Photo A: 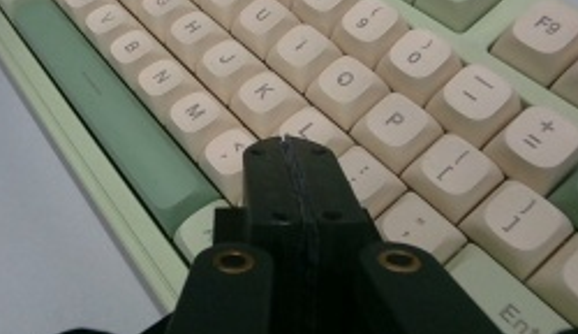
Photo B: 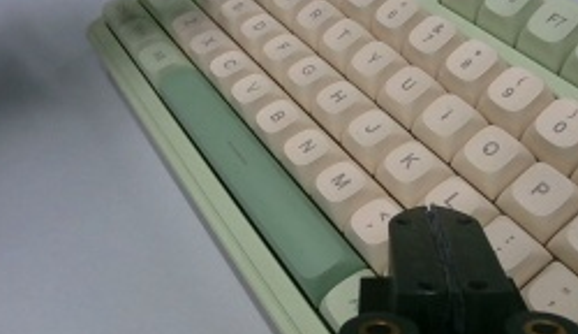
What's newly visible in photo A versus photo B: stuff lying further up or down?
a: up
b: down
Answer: b
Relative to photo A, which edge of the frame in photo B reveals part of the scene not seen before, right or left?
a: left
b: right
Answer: a
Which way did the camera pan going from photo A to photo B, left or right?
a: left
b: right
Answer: a
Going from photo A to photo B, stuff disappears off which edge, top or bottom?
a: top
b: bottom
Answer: b
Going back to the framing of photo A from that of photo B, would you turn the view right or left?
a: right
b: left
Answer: a
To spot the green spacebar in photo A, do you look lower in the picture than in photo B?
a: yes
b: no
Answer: b
